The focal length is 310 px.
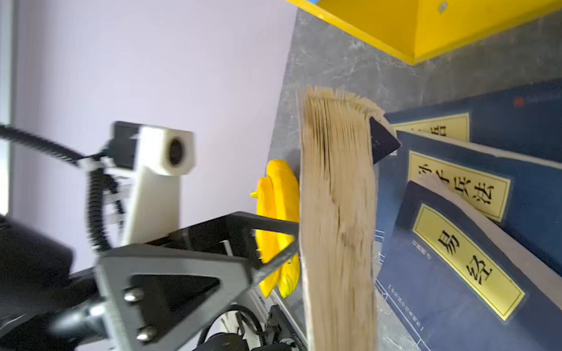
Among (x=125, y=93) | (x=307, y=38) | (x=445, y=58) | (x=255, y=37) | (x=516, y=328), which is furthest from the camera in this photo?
(x=255, y=37)

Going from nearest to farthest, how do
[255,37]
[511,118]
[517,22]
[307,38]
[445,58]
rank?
[511,118], [517,22], [445,58], [307,38], [255,37]

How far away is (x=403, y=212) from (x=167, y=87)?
19.15 inches

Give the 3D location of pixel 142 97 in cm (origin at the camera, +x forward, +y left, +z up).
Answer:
(59.2, 22.2, 12.0)

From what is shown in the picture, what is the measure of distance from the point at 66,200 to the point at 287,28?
18.95 inches

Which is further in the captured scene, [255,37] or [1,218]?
[255,37]

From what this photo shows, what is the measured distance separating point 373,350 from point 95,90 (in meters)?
0.600

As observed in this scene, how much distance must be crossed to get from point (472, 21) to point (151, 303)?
310 millimetres

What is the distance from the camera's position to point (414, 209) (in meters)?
0.239

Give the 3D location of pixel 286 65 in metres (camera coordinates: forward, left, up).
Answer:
(0.610, -0.018, 0.189)

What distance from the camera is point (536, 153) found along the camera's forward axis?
0.185m

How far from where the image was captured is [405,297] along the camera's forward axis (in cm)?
26.5

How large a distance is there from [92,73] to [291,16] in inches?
13.76

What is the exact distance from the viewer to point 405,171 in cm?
27.3

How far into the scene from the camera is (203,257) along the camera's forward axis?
177 millimetres

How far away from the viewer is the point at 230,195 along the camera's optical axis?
69.2 centimetres

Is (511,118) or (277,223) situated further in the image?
(277,223)

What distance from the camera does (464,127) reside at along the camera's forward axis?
0.233 metres

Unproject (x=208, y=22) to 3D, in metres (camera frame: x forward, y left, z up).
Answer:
(0.598, 0.116, 0.245)

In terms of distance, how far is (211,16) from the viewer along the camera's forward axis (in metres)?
0.597

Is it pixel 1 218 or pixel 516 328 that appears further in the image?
pixel 1 218

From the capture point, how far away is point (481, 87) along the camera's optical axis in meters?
0.248

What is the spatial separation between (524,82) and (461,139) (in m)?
0.060
